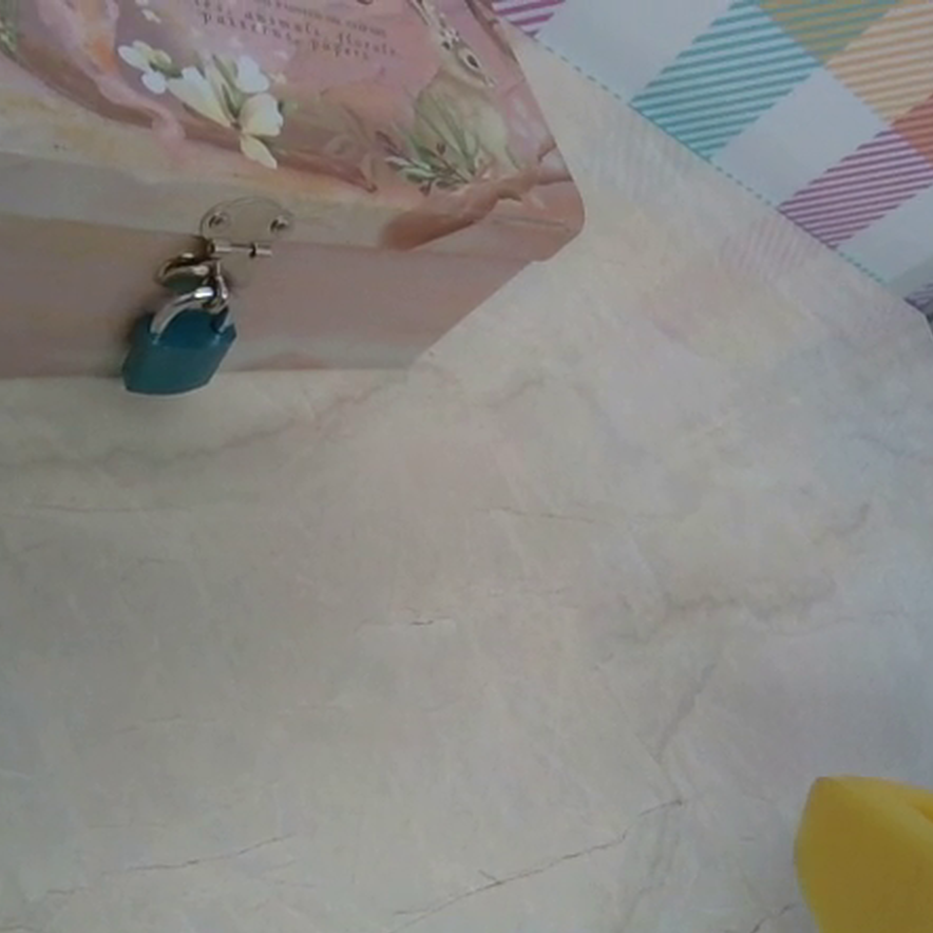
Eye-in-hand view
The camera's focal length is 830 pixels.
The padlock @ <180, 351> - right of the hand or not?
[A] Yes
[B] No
[B] No
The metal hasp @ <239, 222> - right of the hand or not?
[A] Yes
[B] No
[B] No
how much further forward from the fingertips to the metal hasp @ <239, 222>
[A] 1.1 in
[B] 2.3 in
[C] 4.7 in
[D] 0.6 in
[C] 4.7 in
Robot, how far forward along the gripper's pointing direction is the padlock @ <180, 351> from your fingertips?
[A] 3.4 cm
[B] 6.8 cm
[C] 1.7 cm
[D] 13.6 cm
[D] 13.6 cm
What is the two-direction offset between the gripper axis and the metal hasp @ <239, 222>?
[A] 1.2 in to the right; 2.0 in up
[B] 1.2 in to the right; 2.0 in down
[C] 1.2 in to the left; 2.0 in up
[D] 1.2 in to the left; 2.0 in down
[C] 1.2 in to the left; 2.0 in up
